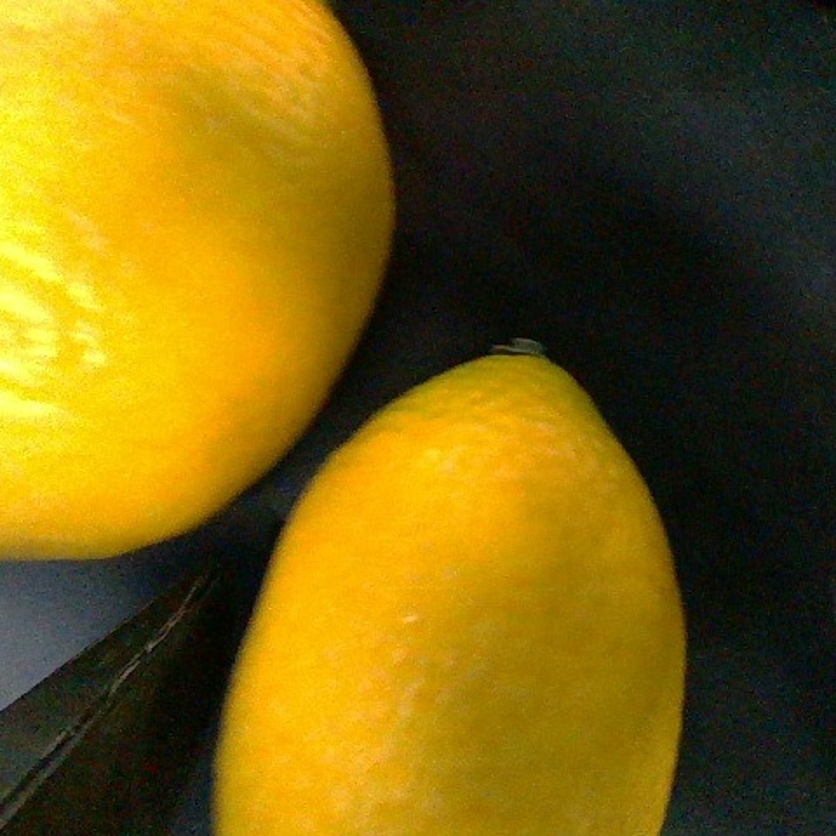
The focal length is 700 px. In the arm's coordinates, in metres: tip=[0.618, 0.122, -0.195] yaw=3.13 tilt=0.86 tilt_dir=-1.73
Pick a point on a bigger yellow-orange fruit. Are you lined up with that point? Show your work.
Bigger yellow-orange fruit: pixel (107, 260)
Spot straight below the gripper: (528, 581)
Gap right in the picture ≈ -0.049 m
Gap up in the picture ≈ 0.023 m
Picture right, in the arm's axes = (cos(yaw), sin(yaw)) = (cos(3.13), sin(3.13)) = (-1.000, 0.012)
Picture up, in the arm's axes = (-sin(yaw), cos(yaw)) = (-0.012, -1.000)
Move = gap right · picture right + gap up · picture up = -0.049 · (-1.000, 0.012) + 0.023 · (-0.012, -1.000) = (0.049, -0.024) m
Target = tip + move = (0.618, 0.122) + (0.049, -0.024) = (0.667, 0.098) m
Length of the move = √(0.049² + (-0.024)²) = 0.055 m
Lined up (within 0.02 m)? 0.055 ≥ 0.02, so no
